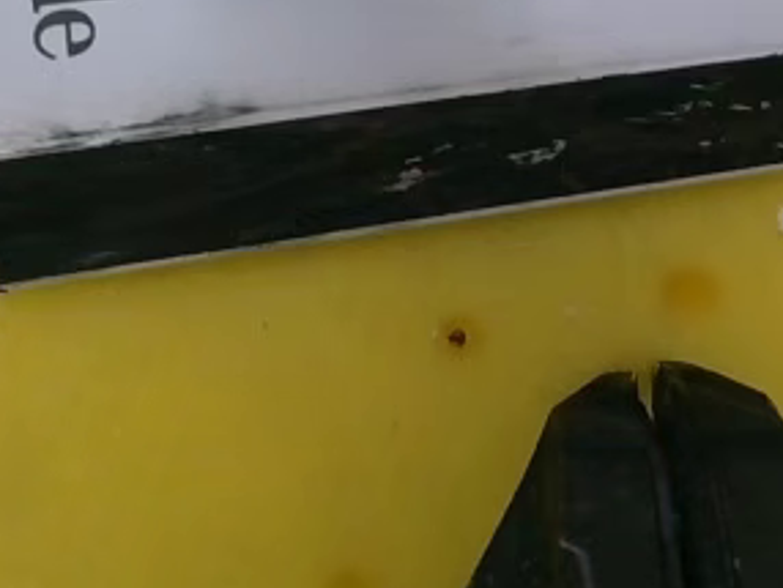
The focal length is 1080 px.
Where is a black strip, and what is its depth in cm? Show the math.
Location: (110, 206)
Edges: (401, 106), (417, 220)
Apparent size = √((417 − 401)² + (220 − 106)²) = 115 px
Real size ≈ 1.1 cm
Depth = focal length × real size / apparent size = 1080 × 1.1 / 115 = 10.3 cm
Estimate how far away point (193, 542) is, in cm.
9.5
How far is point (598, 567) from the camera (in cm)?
7.0
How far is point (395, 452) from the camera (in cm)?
10.0
